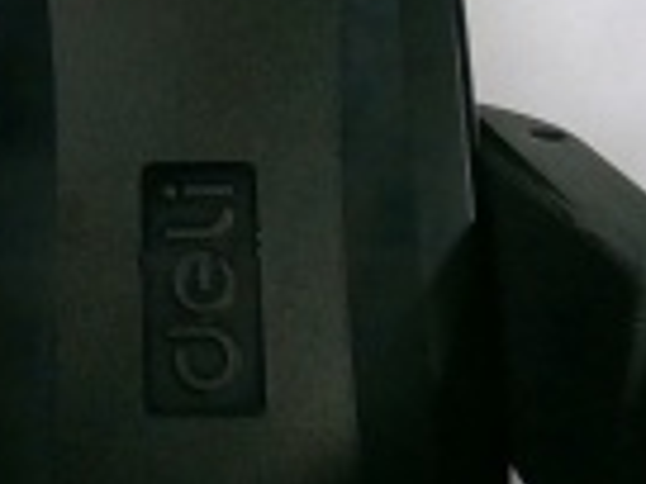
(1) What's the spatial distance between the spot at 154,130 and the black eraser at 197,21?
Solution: 1.0 cm
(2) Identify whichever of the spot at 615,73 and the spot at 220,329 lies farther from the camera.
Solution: the spot at 615,73
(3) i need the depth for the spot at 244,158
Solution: 7.9 cm
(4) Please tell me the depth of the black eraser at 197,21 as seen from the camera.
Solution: 8.1 cm
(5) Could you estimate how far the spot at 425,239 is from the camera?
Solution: 8.1 cm
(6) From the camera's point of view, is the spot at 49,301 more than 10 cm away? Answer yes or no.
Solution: no
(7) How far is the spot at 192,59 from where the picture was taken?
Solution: 8.0 cm
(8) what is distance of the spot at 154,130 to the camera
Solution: 7.8 cm
